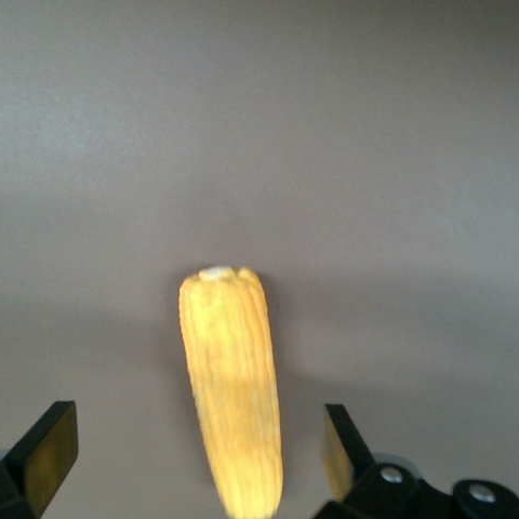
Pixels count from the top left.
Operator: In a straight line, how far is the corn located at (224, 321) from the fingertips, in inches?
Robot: 2.8 inches
